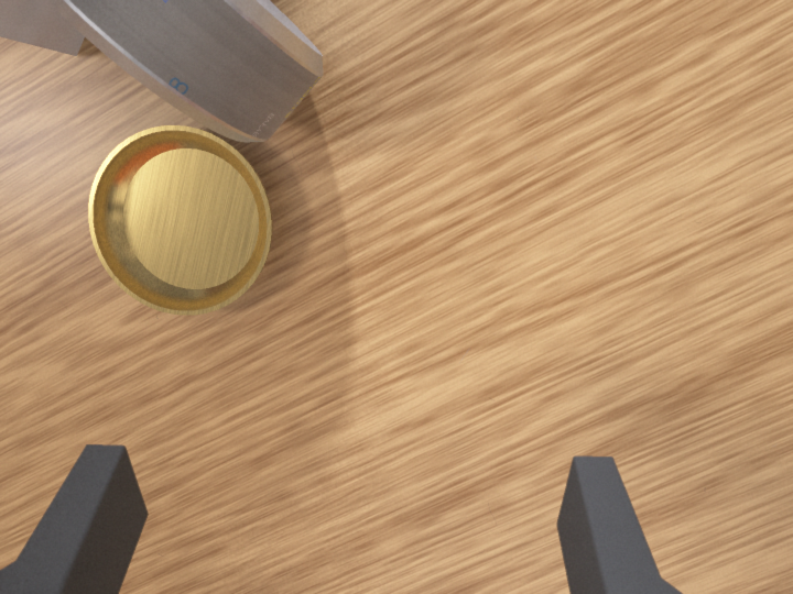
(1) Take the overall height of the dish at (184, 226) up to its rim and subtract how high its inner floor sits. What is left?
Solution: Roughly 1.0 cm
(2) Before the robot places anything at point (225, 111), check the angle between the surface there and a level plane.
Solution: Roughly 58 degrees
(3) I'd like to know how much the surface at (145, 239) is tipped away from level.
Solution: Roughly 0 degrees
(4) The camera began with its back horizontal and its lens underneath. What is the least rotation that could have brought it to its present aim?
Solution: Roughly 13 degrees
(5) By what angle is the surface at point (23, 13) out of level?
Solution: Roughly 90 degrees
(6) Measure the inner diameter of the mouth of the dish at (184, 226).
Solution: Roughly 6.5 cm
